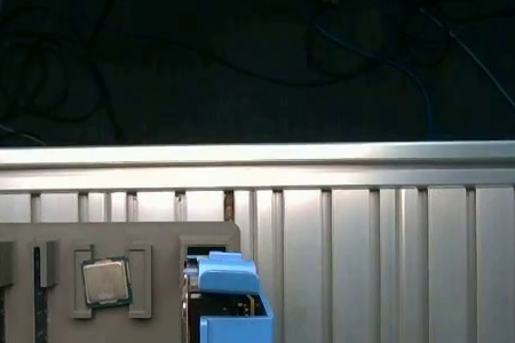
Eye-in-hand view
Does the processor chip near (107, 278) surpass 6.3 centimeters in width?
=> no
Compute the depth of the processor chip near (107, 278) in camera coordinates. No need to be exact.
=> Depth: 35 centimeters.
